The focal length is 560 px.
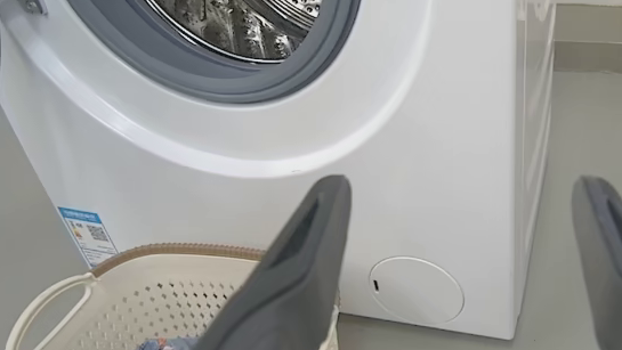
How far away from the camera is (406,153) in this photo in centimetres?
50.1

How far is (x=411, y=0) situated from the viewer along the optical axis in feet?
1.400

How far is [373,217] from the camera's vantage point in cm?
56.5

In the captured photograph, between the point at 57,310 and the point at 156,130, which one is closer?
the point at 156,130

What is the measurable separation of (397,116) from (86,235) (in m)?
0.485

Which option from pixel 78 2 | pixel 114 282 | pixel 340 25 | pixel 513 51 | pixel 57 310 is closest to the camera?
pixel 513 51

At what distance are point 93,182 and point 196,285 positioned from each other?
6.75 inches

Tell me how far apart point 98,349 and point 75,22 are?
0.334 metres

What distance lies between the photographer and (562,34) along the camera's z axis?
107.0 centimetres

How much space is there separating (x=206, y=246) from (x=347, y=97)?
244mm

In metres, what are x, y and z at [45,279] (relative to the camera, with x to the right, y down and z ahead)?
(-0.349, 0.137, 0.875)

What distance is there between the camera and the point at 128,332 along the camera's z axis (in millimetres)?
685

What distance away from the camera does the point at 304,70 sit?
0.513 metres

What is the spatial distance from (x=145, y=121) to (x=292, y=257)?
0.584 metres

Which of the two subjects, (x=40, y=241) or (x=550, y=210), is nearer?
(x=550, y=210)

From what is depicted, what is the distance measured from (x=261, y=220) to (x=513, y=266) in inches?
10.42

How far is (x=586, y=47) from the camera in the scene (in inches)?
40.80

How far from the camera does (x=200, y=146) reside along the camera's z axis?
63.3 centimetres

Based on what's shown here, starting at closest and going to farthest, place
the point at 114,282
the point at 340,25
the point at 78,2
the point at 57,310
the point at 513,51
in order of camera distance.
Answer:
the point at 513,51 < the point at 340,25 < the point at 78,2 < the point at 114,282 < the point at 57,310

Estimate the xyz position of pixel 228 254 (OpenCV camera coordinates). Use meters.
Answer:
(-0.083, 0.082, 0.646)

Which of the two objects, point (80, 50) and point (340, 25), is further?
point (80, 50)

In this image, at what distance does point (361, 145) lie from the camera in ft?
1.698

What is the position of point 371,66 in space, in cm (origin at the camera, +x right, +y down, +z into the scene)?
(5.0, -9.2, 48.2)
